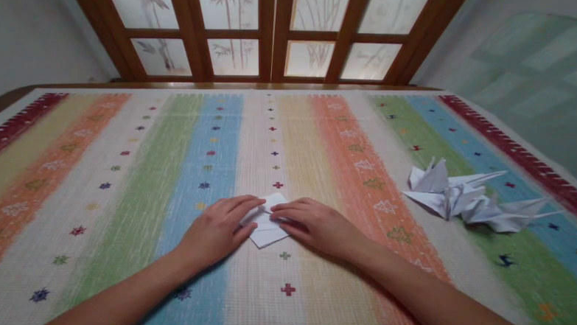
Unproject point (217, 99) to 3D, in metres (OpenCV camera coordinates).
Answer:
(-0.224, -0.256, 0.720)

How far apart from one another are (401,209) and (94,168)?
2.059 ft

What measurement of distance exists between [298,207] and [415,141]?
17.41 inches

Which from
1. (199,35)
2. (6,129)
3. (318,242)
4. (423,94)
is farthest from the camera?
(199,35)

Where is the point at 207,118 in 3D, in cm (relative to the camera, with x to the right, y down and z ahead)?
(-22.4, -15.8, 62.7)

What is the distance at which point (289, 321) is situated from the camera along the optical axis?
0.27m

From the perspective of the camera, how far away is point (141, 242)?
33.0cm

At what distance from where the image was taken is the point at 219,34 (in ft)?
6.07

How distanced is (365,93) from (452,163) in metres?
0.40

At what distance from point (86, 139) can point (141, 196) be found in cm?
29.4

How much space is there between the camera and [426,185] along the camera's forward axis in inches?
18.58

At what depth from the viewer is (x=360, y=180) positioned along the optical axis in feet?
1.62

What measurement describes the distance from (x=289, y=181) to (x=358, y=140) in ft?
0.83

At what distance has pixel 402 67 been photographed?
225.6cm

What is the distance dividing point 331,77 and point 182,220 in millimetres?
2262

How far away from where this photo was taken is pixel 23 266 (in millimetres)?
279

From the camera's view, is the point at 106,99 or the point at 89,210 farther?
the point at 106,99

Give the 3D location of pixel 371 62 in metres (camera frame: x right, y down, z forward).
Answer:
(0.675, -1.103, 2.175)

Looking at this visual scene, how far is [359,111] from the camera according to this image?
722 millimetres

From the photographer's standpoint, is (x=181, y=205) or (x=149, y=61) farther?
(x=149, y=61)

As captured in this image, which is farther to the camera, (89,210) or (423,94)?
(423,94)

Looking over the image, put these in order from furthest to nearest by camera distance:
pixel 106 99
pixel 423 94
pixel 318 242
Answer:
pixel 423 94 > pixel 106 99 > pixel 318 242

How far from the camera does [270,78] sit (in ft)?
7.28
